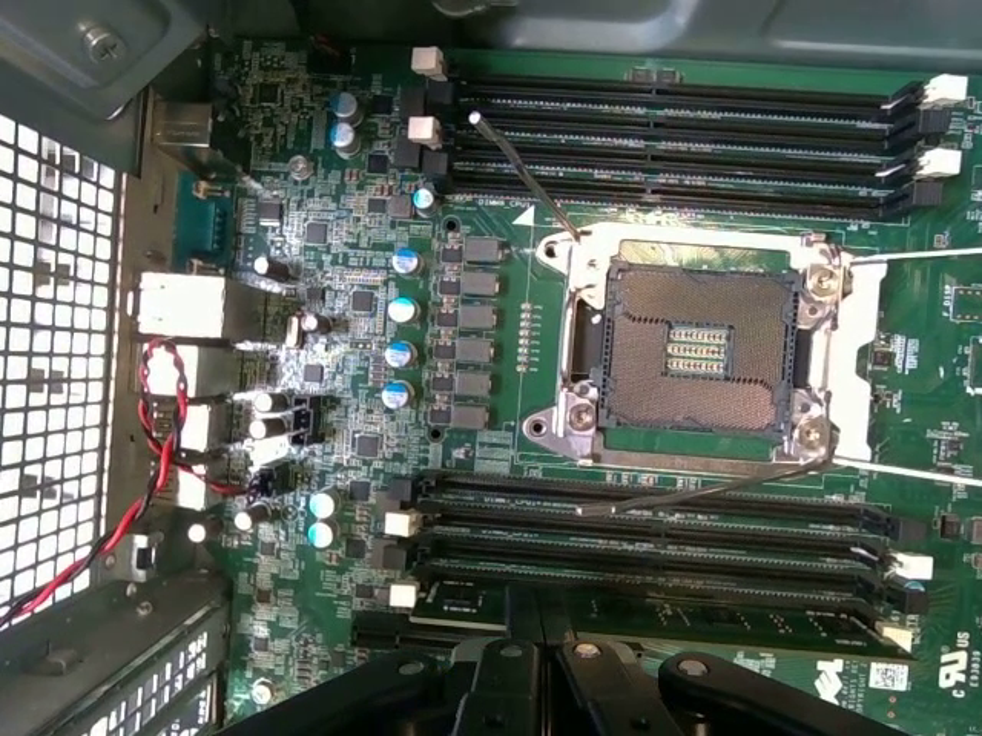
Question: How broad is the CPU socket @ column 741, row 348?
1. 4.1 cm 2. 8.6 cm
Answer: 2. 8.6 cm

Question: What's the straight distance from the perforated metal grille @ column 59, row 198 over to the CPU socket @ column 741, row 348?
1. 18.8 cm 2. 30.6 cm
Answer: 1. 18.8 cm

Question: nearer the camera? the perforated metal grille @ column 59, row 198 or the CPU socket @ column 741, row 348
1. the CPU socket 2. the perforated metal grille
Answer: 2. the perforated metal grille

